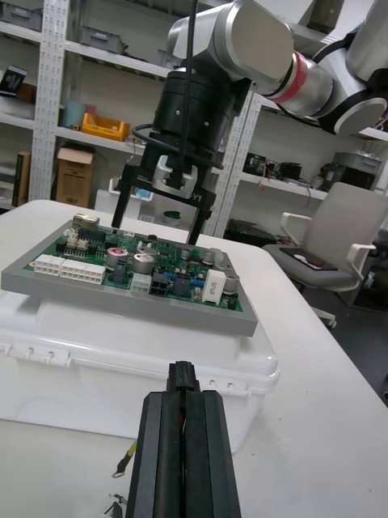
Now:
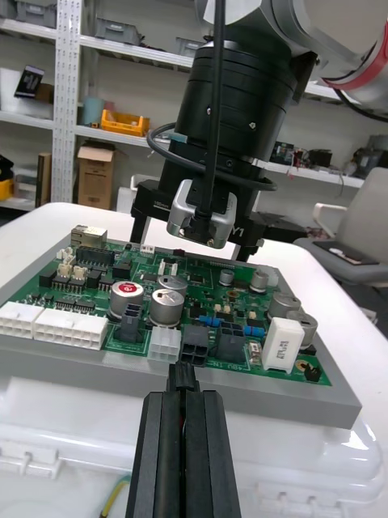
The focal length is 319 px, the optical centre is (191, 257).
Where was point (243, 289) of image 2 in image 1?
[197, 262]
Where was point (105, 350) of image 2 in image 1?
[104, 285]
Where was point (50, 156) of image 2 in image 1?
[29, 155]
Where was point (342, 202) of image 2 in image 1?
[307, 213]
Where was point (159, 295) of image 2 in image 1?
[138, 256]
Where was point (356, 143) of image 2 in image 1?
[323, 159]
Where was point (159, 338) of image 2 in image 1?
[138, 278]
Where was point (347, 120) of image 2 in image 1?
[315, 137]
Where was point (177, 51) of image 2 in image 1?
[159, 62]
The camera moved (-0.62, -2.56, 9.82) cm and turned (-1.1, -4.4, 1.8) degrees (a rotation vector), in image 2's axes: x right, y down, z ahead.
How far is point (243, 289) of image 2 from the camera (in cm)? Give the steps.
In image 1: (197, 262)
Lens distortion: small
Without the rotation = (197, 262) rotated by (1.1, 4.4, -1.8) degrees = (222, 255)
Parallax in y = 255 - 289 = -34 px
Pixels from centre = 255 - 257 = -2 px
Depth = (focal length * move down - pixels from centre * move ahead) / parallax = (319 * (-2.56) - (-2) * 9.82) / (-34) = (-816.64 - (-19.64)) / (-34) = -797 / (-34) = 23.4 cm
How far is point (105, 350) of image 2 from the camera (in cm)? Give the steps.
In image 1: (104, 285)
Lens distortion: small
Without the rotation = (104, 285) rotated by (1.1, 4.4, -1.8) degrees = (131, 281)
Parallax in y = 281 - 350 = -69 px
Pixels from centre = 281 - 257 = 24 px
Depth = (focal length * move down - pixels from centre * move ahead) / parallax = (319 * (-2.56) - 24 * 9.82) / (-69) = (-816.64 - 235.68) / (-69) = -1052.32 / (-69) = 15.3 cm
